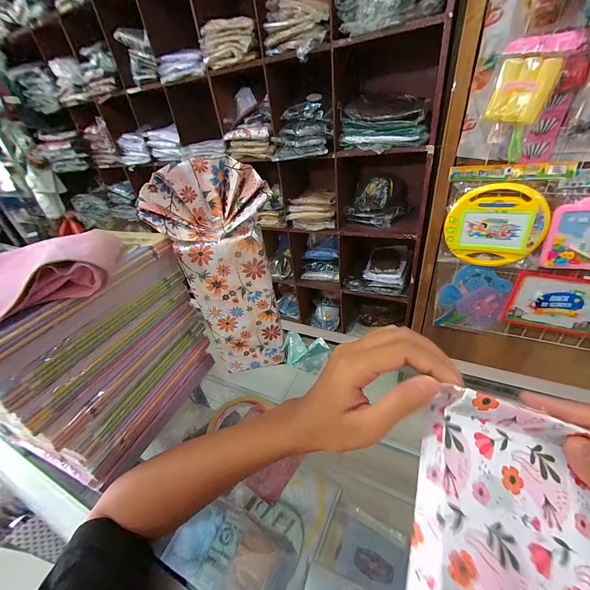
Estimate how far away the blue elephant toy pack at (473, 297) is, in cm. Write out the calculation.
Endpoints: (435, 298), (508, 297)
Physical size ≈ 29.6 cm
Size in the image = sqrt((508 - 435)^2 + (298 - 297)^2) = 73 px
Focal length ≈ 280 px
Distance = focal length * physical size / size in the image = 280 * 29.6 / 73 = 113.5 cm
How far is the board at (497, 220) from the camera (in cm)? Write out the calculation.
Endpoints: (443, 224), (550, 224)
Physical size ≈ 36.4 cm
Size in the image = 550 - 443 = 107 px
Distance = focal length * physical size / size in the image = 280 * 36.4 / 107 = 95.3 cm
